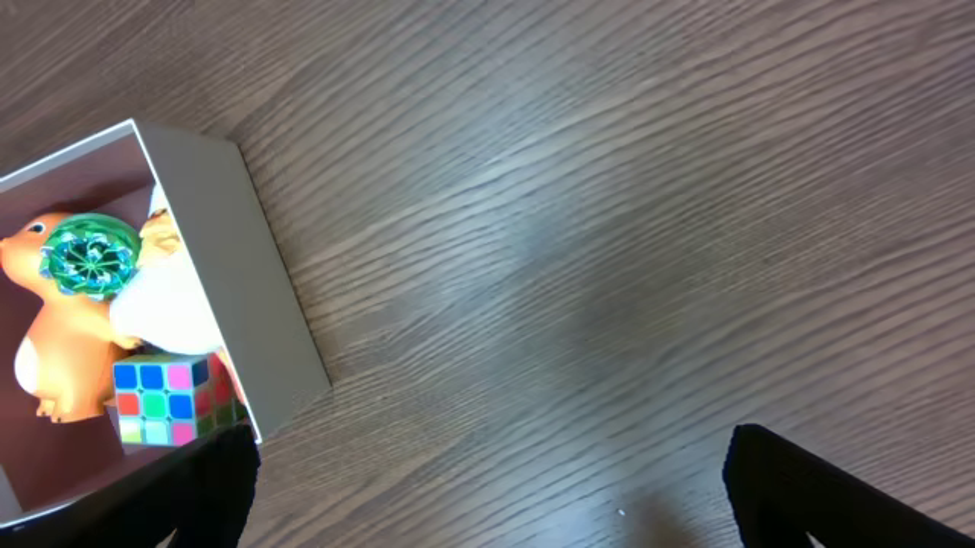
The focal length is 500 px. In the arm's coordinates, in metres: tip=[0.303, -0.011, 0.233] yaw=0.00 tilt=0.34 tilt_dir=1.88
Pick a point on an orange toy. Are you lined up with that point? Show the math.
Orange toy: at (72, 344)
Where the gripper would land: (523, 286)
Offset right in the image ≈ -0.289 m
Offset up in the image ≈ -0.036 m
Image right, in the arm's axes = (cos(yaw), sin(yaw)) = (cos(0.00), sin(0.00)) = (1.000, 0.000)
Image up, in the arm's axes = (-sin(yaw), cos(yaw)) = (0.000, 1.000)
Move = offset right × image right + offset up × image up = -0.289 × (1.000, 0.000) + (-0.036) × (0.000, 1.000) = (-0.289, -0.036) m
Goal = tip + move = (0.303, -0.011) + (-0.289, -0.036) = (0.014, -0.047) m
Length of the move = √((-0.289)² + (-0.036)²) = 0.291 m
Lined up (within 0.02 m)? 0.291 ≥ 0.02, so no
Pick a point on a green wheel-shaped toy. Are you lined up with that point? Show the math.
Green wheel-shaped toy: at (89, 251)
Where the gripper would land: (523, 286)
Offset right in the image ≈ -0.268 m
Offset up in the image ≈ 0.025 m
Image right, in the arm's axes = (cos(yaw), sin(yaw)) = (cos(0.00), sin(0.00)) = (1.000, 0.000)
Image up, in the arm's axes = (-sin(yaw), cos(yaw)) = (0.000, 1.000)
Move = offset right × image right + offset up × image up = -0.268 × (1.000, 0.000) + 0.025 × (0.000, 1.000) = (-0.268, 0.025) m
Goal = tip + move = (0.303, -0.011) + (-0.268, 0.025) = (0.035, 0.014) m
Length of the move = √((-0.268)² + 0.025²) = 0.269 m
Lined up (within 0.02 m)? 0.269 ≥ 0.02, so no
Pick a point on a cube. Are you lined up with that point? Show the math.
Cube: at (177, 402)
Where the gripper would land: (523, 286)
Offset right in the image ≈ -0.221 m
Offset up in the image ≈ -0.073 m
Image right, in the arm's axes = (cos(yaw), sin(yaw)) = (cos(0.00), sin(0.00)) = (1.000, 0.000)
Image up, in the arm's axes = (-sin(yaw), cos(yaw)) = (0.000, 1.000)
Move = offset right × image right + offset up × image up = -0.221 × (1.000, 0.000) + (-0.073) × (0.000, 1.000) = (-0.221, -0.073) m
Goal = tip + move = (0.303, -0.011) + (-0.221, -0.073) = (0.082, -0.084) m
Length of the move = √((-0.221)² + (-0.073)²) = 0.233 m
Lined up (within 0.02 m)? 0.233 ≥ 0.02, so no
